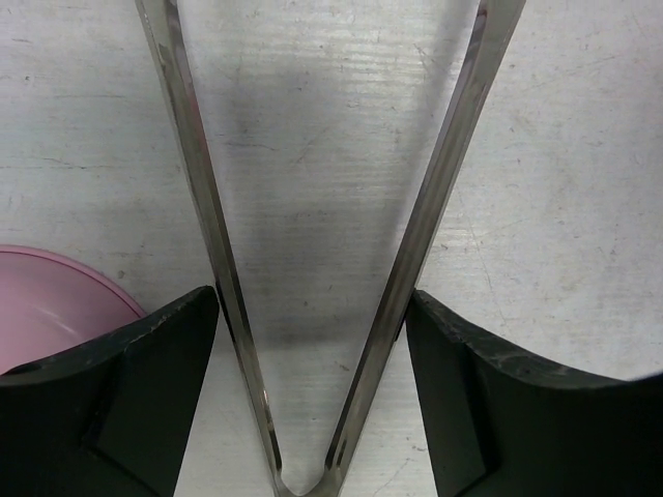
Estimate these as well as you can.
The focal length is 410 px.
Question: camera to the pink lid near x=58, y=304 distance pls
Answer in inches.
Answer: About 5.2 inches

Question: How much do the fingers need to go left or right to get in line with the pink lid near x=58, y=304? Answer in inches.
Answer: Left: 3.2 inches

